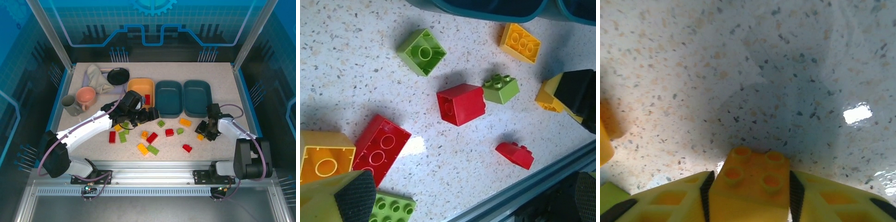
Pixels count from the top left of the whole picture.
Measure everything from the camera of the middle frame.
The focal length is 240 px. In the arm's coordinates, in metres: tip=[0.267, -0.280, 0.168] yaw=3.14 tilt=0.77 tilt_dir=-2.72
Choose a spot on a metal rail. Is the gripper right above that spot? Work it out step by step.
Metal rail: at (521, 185)
Spot straight below the gripper: (358, 110)
Error right in the picture ~ 0.233 m
Error up in the picture ~ -0.163 m
Picture right, in the arm's axes = (cos(yaw), sin(yaw)) = (cos(3.14), sin(3.14)) = (-1.000, 0.002)
Picture up, in the arm's axes = (-sin(yaw), cos(yaw)) = (-0.002, -1.000)
Move = error right * picture right + error up * picture up = 0.233 * (-1.000, 0.002) + (-0.163) * (-0.002, -1.000) = (-0.233, 0.163) m
New position = tip + move = (0.267, -0.280) + (-0.233, 0.163) = (0.034, -0.117) m
Distance to move = sqrt((-0.233)**2 + 0.163**2) = 0.284 m
Lined up (within 0.02 m)? 0.284 >= 0.02, so no
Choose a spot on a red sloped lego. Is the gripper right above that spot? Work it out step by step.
Red sloped lego: at (515, 155)
Spot straight below the gripper: (358, 110)
Error right in the picture ~ 0.179 m
Error up in the picture ~ -0.083 m
Picture right, in the arm's axes = (cos(yaw), sin(yaw)) = (cos(3.14), sin(3.14)) = (-1.000, 0.002)
Picture up, in the arm's axes = (-sin(yaw), cos(yaw)) = (-0.002, -1.000)
Move = error right * picture right + error up * picture up = 0.179 * (-1.000, 0.002) + (-0.083) * (-0.002, -1.000) = (-0.179, 0.083) m
New position = tip + move = (0.267, -0.280) + (-0.179, 0.083) = (0.088, -0.197) m
Distance to move = sqrt((-0.179)**2 + 0.083**2) = 0.197 m
Lined up (within 0.02 m)? 0.197 >= 0.02, so no
